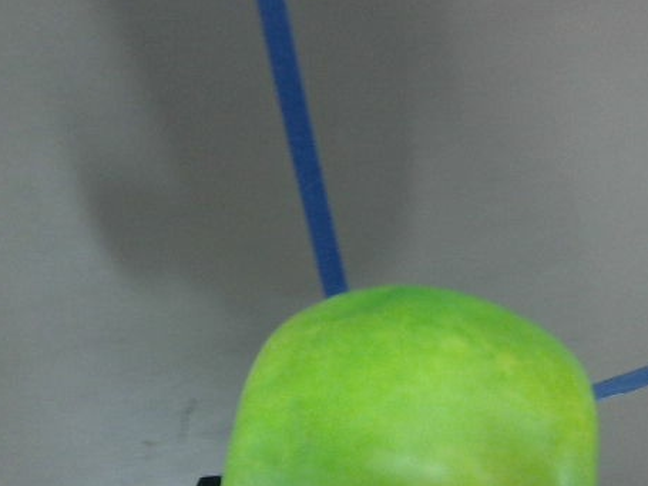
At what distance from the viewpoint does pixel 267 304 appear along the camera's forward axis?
26.6 cm

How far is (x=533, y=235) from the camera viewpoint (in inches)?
11.20

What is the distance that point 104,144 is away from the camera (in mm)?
242

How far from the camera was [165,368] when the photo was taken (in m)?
0.264

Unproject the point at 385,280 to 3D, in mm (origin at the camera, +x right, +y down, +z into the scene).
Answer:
(25, 15, 274)

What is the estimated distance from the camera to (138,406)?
26.5 centimetres

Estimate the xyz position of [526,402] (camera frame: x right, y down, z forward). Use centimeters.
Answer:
(5.1, 4.0, 16.4)

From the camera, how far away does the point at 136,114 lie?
9.49 inches

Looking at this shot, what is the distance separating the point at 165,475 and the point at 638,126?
248 millimetres

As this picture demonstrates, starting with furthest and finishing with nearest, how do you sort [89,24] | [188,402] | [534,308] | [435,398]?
1. [534,308]
2. [188,402]
3. [89,24]
4. [435,398]

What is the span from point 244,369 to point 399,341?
12.2 centimetres

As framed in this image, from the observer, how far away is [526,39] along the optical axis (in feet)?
0.871

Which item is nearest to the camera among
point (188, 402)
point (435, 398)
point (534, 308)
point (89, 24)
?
point (435, 398)

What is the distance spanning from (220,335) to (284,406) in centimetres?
11.9

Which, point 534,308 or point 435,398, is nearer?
point 435,398

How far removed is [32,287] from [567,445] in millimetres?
194

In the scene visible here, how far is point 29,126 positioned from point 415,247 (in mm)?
153

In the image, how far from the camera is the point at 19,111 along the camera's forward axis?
23.5 centimetres

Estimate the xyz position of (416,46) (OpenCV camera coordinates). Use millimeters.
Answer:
(36, -76, 258)

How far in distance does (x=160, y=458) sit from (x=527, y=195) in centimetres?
18.9

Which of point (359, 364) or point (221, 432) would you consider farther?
point (221, 432)

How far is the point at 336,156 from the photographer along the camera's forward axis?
258 millimetres

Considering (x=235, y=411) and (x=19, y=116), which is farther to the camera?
(x=235, y=411)
